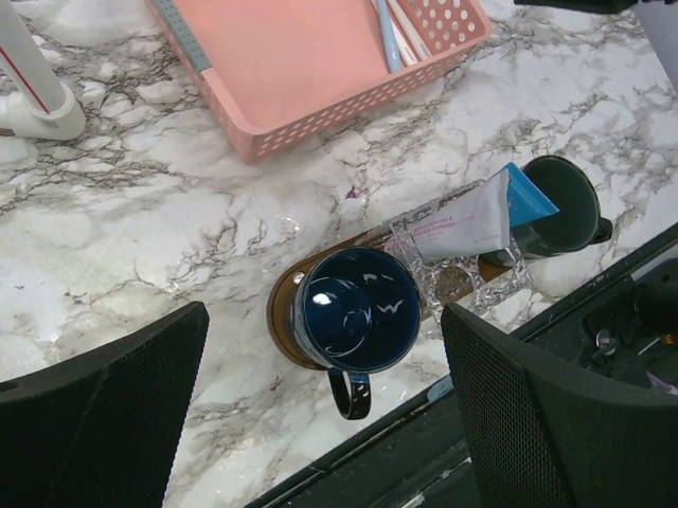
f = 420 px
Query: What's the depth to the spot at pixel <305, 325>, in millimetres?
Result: ~273 millimetres.
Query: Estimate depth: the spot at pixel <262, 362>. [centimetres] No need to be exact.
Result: ~37 centimetres.
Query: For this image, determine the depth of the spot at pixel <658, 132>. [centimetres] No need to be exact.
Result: ~61 centimetres.
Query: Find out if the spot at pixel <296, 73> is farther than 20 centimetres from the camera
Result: Yep.
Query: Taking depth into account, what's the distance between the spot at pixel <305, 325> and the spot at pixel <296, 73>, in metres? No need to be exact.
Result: ~0.29 metres.
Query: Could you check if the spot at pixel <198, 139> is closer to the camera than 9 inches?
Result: Nope.
